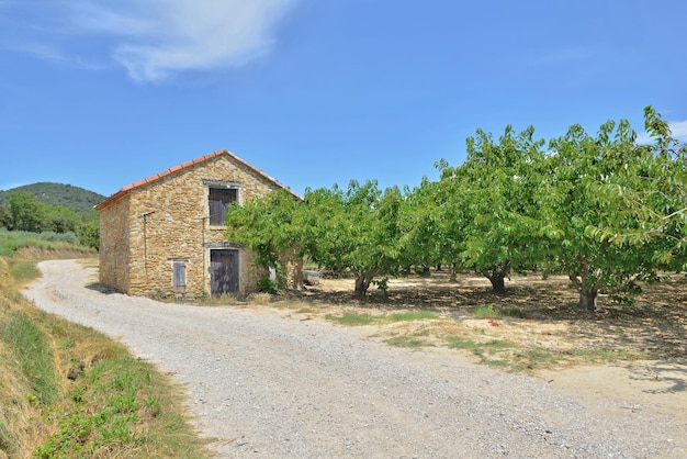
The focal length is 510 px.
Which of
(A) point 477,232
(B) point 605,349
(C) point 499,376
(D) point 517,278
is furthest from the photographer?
(D) point 517,278

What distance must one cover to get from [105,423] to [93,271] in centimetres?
2809

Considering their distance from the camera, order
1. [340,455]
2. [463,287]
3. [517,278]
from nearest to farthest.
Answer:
[340,455] → [463,287] → [517,278]

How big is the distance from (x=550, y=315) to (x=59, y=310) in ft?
48.9

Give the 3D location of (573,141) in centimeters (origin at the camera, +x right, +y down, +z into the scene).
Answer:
(671, -258, 1474)

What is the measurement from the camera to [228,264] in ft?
68.3

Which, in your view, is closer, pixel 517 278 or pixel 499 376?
pixel 499 376

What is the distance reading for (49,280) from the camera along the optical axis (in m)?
25.7

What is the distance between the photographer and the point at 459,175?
2070 centimetres

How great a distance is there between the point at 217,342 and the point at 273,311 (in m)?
5.38

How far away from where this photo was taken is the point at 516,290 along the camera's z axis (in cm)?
2402

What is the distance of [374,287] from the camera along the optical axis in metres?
26.5

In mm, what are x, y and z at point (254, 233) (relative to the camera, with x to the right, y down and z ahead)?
(-3459, 149, 19531)

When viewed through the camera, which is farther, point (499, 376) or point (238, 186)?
point (238, 186)

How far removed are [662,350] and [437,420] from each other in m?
6.35

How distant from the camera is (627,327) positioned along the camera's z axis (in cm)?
1245

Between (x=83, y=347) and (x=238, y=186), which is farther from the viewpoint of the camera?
(x=238, y=186)

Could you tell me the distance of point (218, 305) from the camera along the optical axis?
18.3m

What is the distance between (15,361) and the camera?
6336 millimetres

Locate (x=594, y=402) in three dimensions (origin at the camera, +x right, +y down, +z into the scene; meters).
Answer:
(3.17, 2.19, 6.39)

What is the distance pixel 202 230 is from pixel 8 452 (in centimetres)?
1586

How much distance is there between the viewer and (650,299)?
19.2m

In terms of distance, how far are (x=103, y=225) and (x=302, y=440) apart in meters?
21.6
